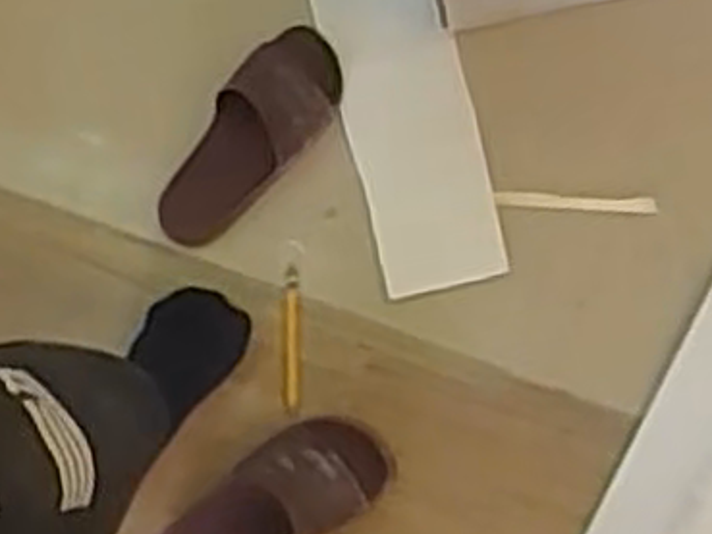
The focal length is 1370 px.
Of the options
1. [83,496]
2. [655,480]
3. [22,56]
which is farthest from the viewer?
[22,56]

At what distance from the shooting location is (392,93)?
1.312m

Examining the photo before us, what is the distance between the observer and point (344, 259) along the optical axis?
4.289ft

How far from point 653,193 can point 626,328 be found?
0.439ft

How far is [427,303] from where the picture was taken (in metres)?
1.288

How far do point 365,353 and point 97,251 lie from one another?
0.913ft

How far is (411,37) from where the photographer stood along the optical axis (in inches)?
51.94

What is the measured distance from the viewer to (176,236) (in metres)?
1.323

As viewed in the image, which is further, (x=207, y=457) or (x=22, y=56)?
(x=22, y=56)

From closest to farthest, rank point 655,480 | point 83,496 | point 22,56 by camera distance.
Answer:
point 83,496 < point 655,480 < point 22,56

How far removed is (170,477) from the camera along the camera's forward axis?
1.258 metres

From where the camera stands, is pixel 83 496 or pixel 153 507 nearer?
pixel 83 496

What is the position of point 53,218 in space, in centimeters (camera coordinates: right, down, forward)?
(-29.4, -4.7, 135.7)

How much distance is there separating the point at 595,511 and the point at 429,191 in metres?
0.336

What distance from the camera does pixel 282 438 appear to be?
1.260 m

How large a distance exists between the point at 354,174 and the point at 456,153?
3.93 inches

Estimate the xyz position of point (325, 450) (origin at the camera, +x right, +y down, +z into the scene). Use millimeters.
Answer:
(-28, 167, 1251)

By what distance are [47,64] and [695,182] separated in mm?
679

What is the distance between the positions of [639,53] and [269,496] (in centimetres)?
54.6

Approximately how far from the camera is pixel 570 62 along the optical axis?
1313mm

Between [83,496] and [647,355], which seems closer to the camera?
[83,496]

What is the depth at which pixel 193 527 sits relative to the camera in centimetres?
126.7

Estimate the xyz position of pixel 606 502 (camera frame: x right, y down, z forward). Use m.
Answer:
(0.224, 0.211, 1.216)
